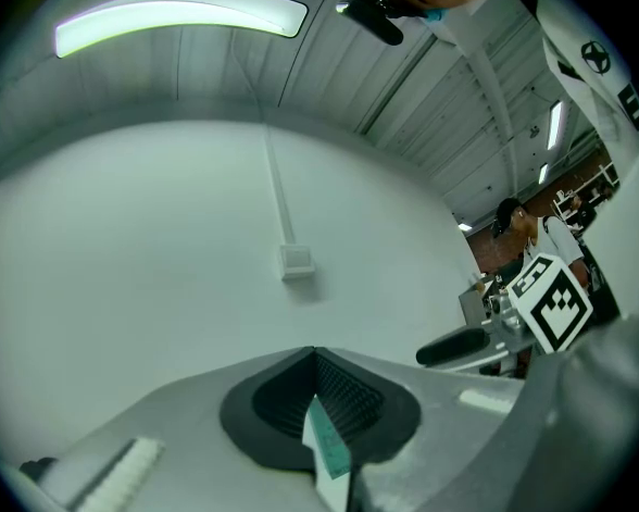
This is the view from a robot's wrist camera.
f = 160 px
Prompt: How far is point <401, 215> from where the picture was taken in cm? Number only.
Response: 91.5

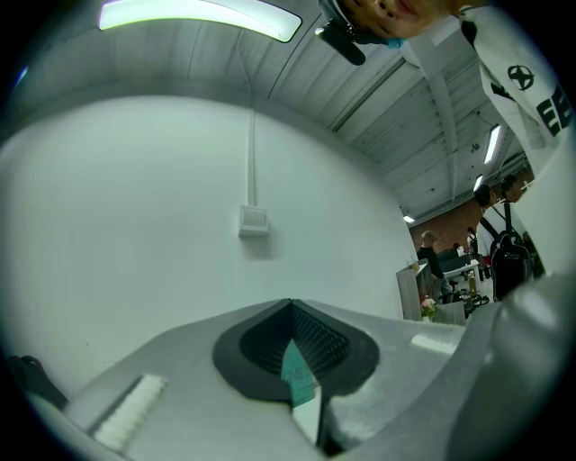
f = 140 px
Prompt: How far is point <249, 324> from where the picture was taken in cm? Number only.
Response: 6.6

